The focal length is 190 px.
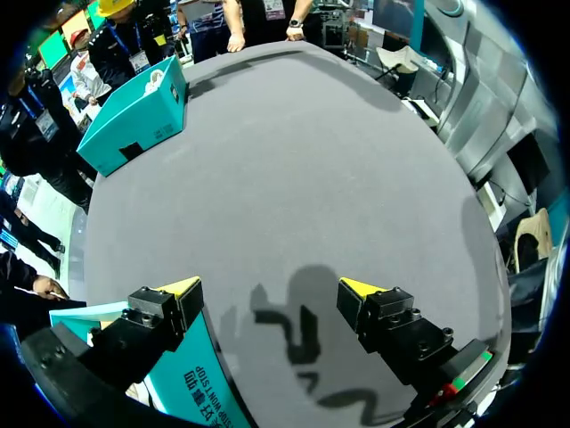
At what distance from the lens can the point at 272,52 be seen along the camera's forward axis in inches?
23.71

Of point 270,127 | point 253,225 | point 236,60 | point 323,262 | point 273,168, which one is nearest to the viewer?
point 323,262

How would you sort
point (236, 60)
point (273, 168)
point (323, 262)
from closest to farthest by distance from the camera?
point (323, 262) < point (273, 168) < point (236, 60)

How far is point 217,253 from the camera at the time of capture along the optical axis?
265mm

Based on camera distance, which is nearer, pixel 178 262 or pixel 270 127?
pixel 178 262

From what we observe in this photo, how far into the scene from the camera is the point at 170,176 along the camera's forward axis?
0.337 m

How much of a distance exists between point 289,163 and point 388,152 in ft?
0.672

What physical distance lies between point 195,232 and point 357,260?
251 mm

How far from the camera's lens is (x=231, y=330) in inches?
8.54

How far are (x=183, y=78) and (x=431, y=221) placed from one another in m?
0.837

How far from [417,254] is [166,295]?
0.318 m

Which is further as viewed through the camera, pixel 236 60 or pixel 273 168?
pixel 236 60

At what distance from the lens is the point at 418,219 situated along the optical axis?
0.257 m

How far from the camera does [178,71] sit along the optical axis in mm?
436

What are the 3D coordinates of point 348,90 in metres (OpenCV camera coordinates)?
(0.194, -0.343, 0.418)

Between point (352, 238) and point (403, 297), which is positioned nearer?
point (403, 297)

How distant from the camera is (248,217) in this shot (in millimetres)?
286

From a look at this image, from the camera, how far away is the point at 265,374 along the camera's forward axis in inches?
7.33

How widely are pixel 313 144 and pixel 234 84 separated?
14.51 inches

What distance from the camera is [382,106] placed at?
0.384 meters

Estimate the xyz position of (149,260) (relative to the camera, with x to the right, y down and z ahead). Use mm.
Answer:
(-228, 83, 267)

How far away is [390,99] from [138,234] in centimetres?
70.8

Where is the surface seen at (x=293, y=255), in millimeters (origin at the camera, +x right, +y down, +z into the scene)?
(20, 58, 256)
